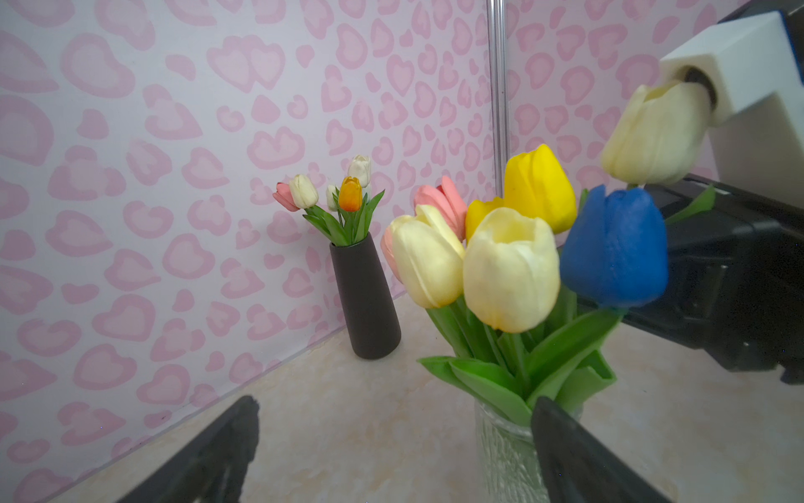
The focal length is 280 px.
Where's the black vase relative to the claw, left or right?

left

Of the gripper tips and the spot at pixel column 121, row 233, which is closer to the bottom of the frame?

the gripper tips

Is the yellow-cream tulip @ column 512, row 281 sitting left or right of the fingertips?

right

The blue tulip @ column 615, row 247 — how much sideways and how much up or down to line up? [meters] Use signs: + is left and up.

-0.083, +0.043

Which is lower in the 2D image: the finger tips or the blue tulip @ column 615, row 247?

the finger tips

